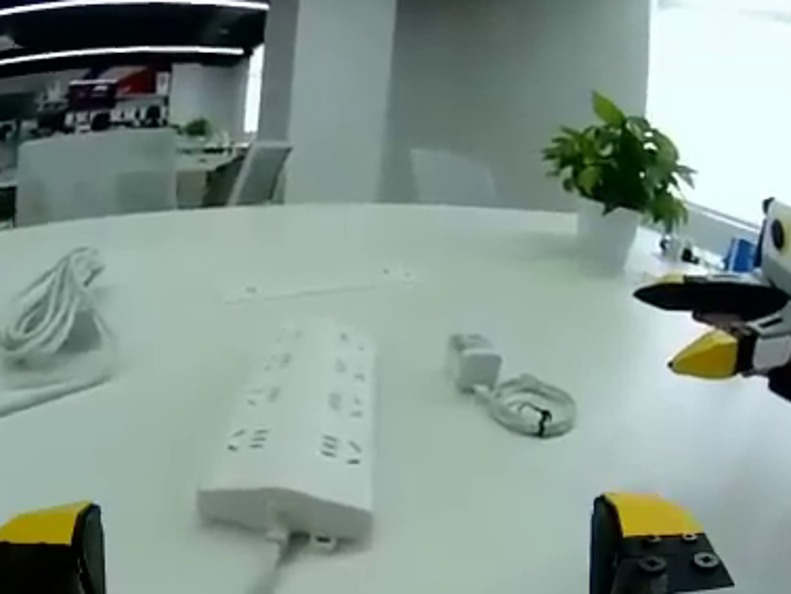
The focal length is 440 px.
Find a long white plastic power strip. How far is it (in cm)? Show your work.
Pixel: (296, 427)
Opposite edges: (227, 431), (374, 437)
Apparent size = sqrt((374 - 227)^2 + (437 - 431)^2) = 147 px
Real size: about 8.7 cm
Depth = focal length * real size / apparent size = 440 * 8.7 / 147 = 26.0 cm
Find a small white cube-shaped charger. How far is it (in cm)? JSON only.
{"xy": [473, 359], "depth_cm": 34.3}
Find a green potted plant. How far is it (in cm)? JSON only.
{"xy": [617, 175], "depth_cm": 72.2}
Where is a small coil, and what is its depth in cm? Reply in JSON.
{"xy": [536, 404], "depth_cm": 32.5}
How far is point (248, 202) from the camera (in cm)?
182.0
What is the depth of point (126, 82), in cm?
440.0
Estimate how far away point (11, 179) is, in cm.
221.6
